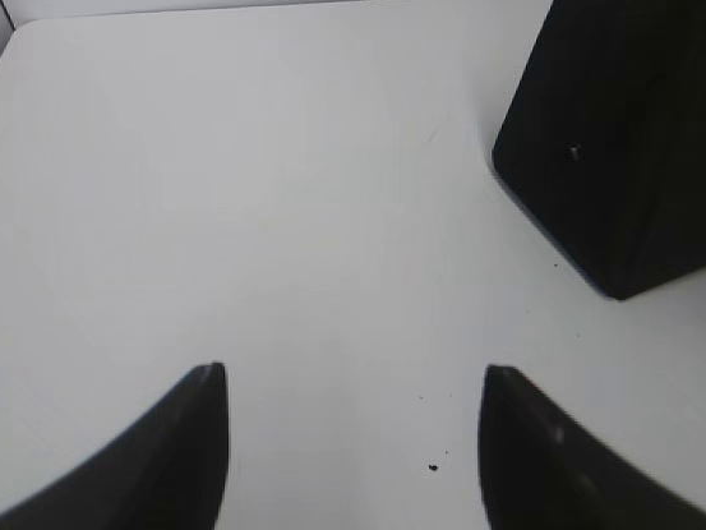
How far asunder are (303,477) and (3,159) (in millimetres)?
361

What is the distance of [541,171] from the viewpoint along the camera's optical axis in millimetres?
430

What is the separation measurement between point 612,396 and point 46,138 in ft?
1.519

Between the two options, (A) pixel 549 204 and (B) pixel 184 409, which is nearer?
(B) pixel 184 409

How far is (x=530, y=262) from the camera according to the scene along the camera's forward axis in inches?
16.59

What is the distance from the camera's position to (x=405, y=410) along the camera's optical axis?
352 millimetres

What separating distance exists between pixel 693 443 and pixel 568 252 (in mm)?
139

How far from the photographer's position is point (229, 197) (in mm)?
467

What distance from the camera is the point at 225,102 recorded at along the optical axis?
54.5 cm

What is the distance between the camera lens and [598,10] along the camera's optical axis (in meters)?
0.330

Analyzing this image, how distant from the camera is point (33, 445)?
1.121ft

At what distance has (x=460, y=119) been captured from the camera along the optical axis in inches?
20.67

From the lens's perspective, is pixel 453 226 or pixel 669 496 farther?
pixel 453 226

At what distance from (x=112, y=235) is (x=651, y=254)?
0.354 meters

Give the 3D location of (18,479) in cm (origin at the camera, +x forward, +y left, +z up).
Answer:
(32.9, 17.4, -11.1)

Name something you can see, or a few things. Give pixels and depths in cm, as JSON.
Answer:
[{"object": "bag", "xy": [633, 125], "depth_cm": 34.0}]

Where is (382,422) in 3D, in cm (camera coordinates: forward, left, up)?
(34.7, -1.6, -8.6)

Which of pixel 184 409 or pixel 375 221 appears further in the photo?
pixel 375 221
